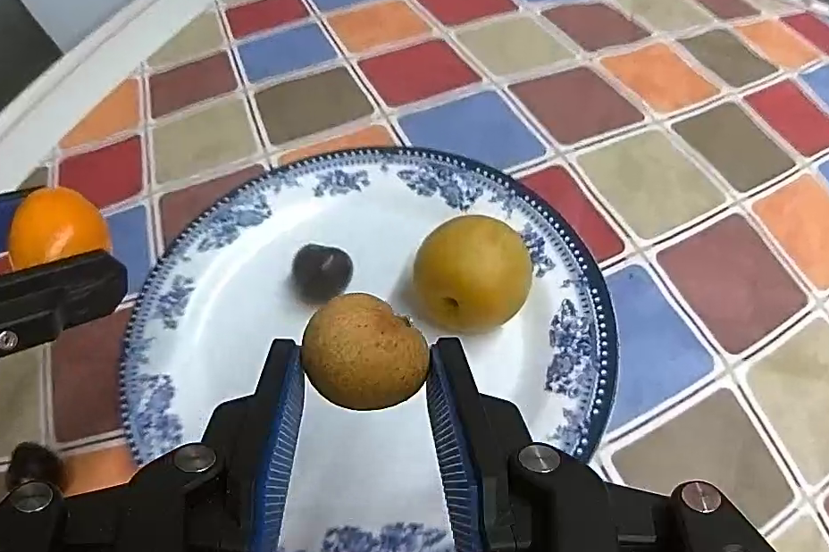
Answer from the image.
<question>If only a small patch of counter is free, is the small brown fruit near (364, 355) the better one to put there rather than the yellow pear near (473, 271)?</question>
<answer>yes</answer>
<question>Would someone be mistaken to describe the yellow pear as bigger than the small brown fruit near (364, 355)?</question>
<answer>no</answer>
